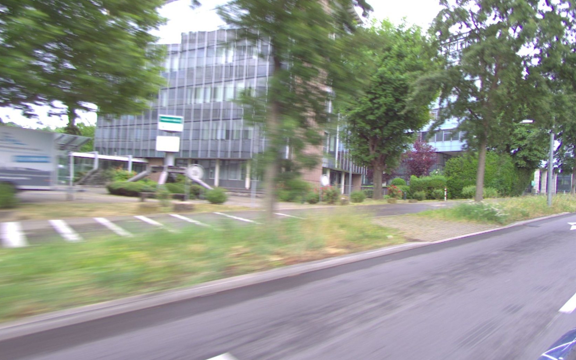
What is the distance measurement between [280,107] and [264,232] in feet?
8.68

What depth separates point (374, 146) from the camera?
82.5ft

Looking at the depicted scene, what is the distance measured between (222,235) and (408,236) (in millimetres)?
5265

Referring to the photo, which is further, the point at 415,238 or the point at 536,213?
the point at 536,213

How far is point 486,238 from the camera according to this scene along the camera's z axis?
1001cm

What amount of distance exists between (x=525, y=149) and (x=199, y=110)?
34.5m

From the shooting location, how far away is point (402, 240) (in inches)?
343

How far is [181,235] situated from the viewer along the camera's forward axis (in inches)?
231

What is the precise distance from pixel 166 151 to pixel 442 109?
55.4ft

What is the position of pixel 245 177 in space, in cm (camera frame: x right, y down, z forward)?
(-100, -4, 796)

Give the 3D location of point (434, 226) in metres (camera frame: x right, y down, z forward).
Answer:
(4.81, 1.48, 11.56)

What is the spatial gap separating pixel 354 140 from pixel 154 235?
20757mm

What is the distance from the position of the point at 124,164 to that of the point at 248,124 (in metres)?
37.2

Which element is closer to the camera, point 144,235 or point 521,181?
point 144,235

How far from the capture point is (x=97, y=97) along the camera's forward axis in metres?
10.6

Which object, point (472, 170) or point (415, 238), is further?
point (472, 170)

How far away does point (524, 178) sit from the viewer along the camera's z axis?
127 feet

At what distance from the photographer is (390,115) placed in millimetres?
22407

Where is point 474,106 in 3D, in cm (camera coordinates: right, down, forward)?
(862, -327, 1633)

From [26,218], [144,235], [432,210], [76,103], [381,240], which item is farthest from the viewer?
[432,210]

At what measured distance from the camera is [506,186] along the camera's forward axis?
3672 centimetres

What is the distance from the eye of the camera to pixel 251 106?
802 cm

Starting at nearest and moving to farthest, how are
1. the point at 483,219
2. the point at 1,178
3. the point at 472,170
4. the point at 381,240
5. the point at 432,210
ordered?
the point at 381,240
the point at 1,178
the point at 483,219
the point at 432,210
the point at 472,170
